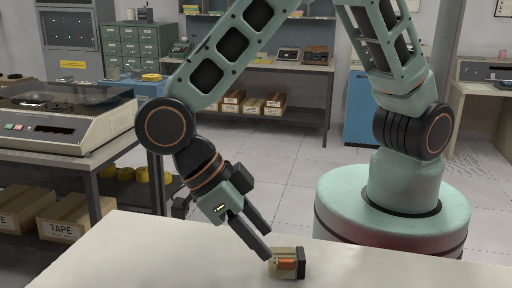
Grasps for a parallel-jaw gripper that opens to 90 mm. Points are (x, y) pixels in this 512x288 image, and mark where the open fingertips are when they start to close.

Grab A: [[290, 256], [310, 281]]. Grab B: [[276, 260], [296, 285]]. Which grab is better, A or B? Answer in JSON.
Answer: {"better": "A", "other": "slips"}

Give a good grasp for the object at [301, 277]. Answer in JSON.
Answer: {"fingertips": [[288, 268], [311, 268]]}

